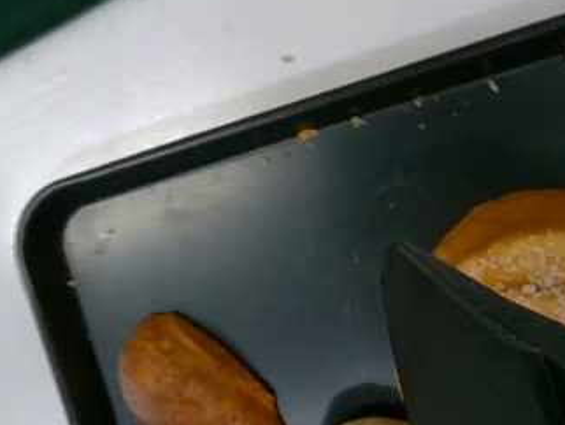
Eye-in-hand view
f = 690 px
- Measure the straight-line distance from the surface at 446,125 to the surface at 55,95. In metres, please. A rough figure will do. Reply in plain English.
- Best guess: 0.20m.
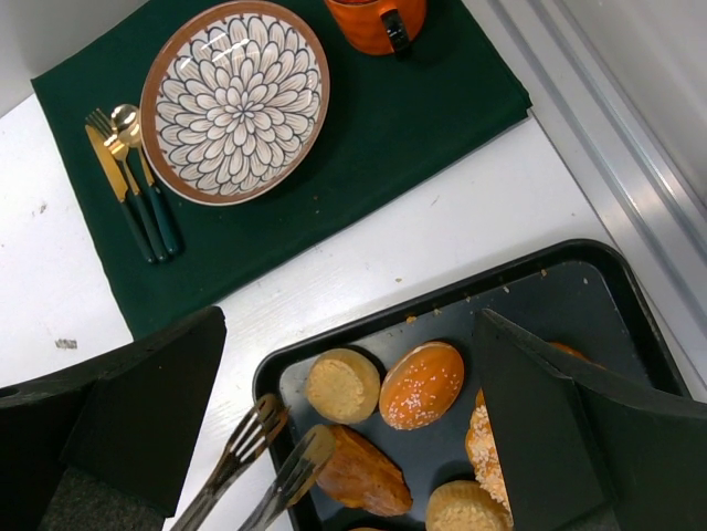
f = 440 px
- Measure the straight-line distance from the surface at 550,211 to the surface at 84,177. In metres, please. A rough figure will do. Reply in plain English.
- Best guess: 0.50m.
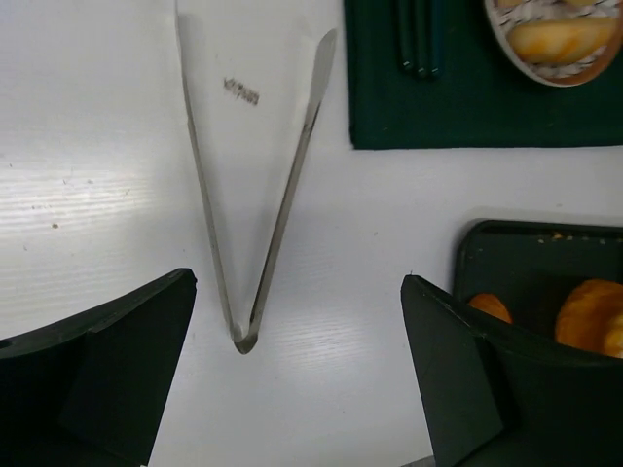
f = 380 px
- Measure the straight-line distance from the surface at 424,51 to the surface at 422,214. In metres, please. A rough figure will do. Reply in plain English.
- Best guess: 0.15m.
